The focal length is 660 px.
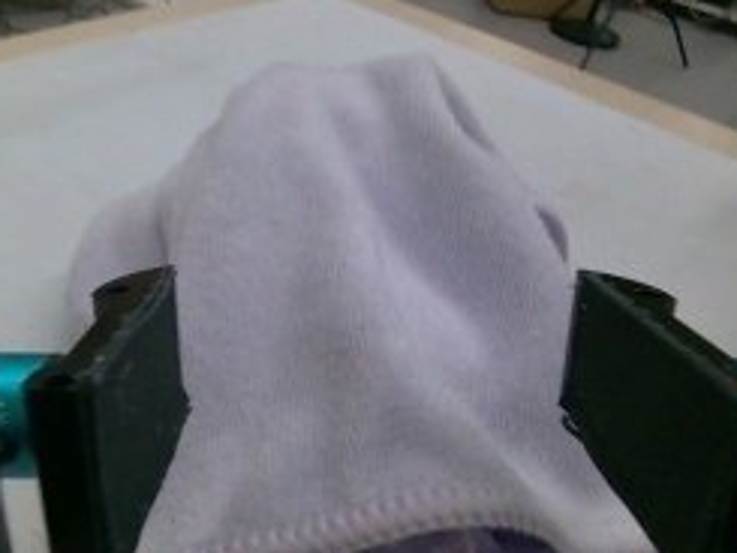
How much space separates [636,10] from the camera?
308.6 cm

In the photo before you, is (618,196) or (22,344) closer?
(22,344)

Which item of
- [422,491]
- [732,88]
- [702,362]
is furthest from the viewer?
[732,88]

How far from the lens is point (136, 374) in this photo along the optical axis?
78mm

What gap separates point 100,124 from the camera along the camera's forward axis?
1.073 feet

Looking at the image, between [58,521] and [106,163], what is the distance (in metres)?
0.264

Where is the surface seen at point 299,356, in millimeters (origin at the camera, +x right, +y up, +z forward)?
(-14, -16, 127)

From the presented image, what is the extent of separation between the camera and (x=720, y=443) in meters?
0.071

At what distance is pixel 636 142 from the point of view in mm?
425

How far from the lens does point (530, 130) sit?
1.347 ft

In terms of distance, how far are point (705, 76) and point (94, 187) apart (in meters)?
2.754

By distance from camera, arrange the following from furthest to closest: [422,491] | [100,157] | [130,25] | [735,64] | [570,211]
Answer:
[735,64]
[130,25]
[570,211]
[100,157]
[422,491]

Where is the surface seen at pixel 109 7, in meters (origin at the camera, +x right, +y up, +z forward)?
(-0.842, 0.875, 2.054)

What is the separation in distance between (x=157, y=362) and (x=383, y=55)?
0.414 meters

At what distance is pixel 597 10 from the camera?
268.4 centimetres

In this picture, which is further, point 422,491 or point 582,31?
point 582,31

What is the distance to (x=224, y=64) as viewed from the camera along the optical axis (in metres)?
0.408

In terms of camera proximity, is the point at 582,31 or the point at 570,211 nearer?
the point at 570,211

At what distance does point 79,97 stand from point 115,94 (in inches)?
0.77

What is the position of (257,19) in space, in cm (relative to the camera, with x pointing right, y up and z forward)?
(-8.3, 19.0, 47.8)

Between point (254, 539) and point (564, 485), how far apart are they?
2.41 inches

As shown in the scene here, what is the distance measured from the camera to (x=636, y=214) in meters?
0.354

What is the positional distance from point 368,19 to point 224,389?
17.82 inches
